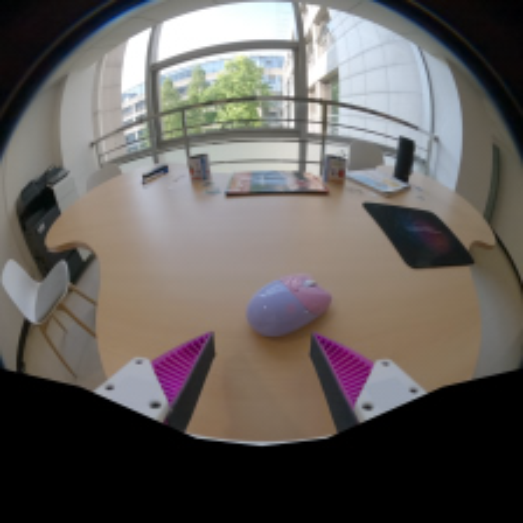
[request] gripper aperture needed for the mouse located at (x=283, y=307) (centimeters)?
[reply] I'd say 6.0 cm.
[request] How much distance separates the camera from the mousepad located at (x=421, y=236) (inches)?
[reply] That's 14.1 in.
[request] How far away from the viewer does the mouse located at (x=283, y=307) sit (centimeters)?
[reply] Roughly 20.6 cm from the viewpoint.
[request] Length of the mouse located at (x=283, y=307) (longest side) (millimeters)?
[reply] Looks like 89 mm.
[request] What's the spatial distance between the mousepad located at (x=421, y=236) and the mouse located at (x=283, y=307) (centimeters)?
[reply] About 38.8 cm apart.
